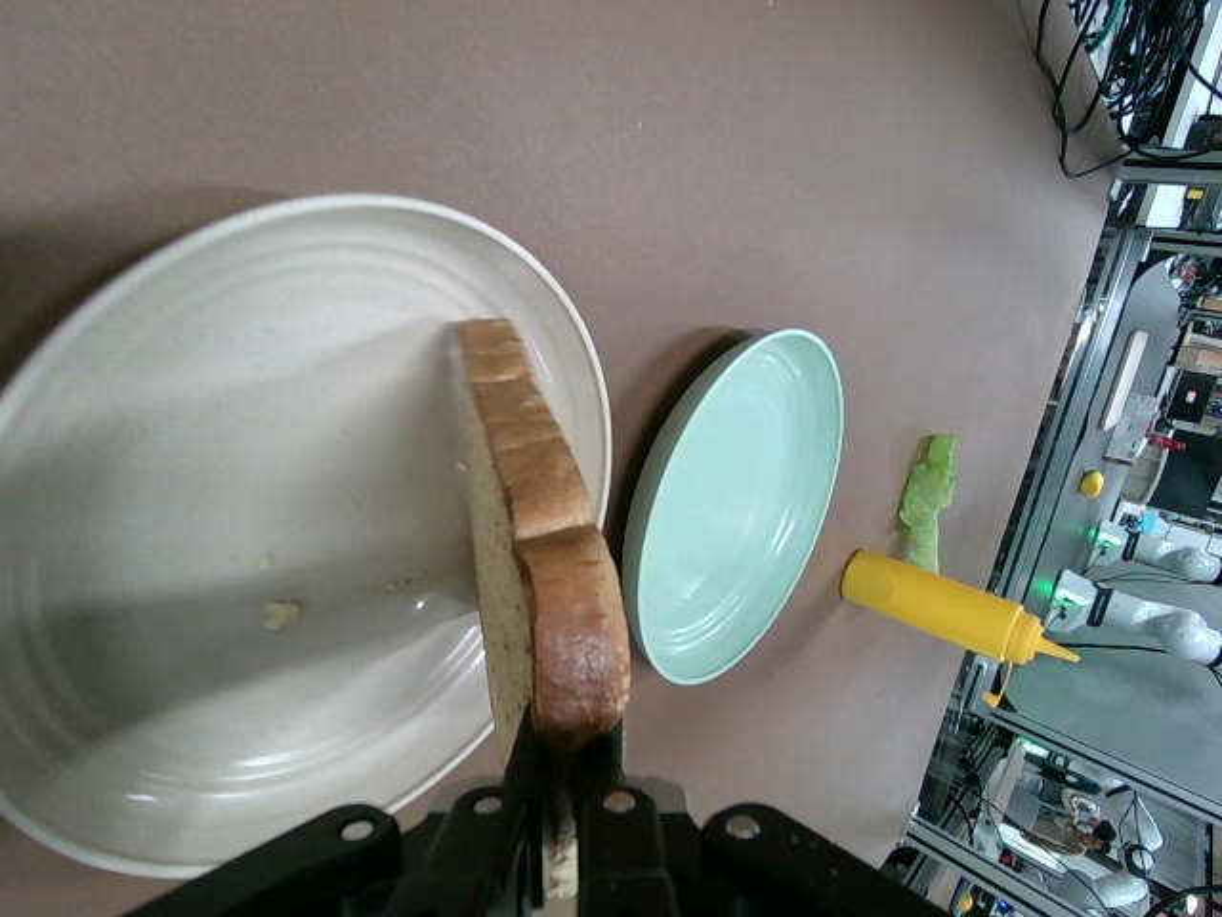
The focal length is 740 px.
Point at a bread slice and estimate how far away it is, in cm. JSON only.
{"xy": [554, 621], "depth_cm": 12.6}
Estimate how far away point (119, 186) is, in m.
0.162
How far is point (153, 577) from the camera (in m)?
0.186
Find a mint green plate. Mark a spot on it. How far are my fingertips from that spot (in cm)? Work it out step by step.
Where the fingertips would meet: pixel (570, 747), depth ≈ 16.4 cm
Mint green plate: pixel (732, 497), depth ≈ 42.6 cm
Ahead = object depth - fingertip depth = 42.6 - 16.4 = 26.2 cm
Right of the fingertips ≈ 7.6 cm
Down from the fingertips ≈ -4.5 cm
Total distance = √(ahead² + right² + down²) = √(26.2² + 7.6² + (-4.5)²) = 27.6 cm
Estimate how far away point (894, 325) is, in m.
0.559
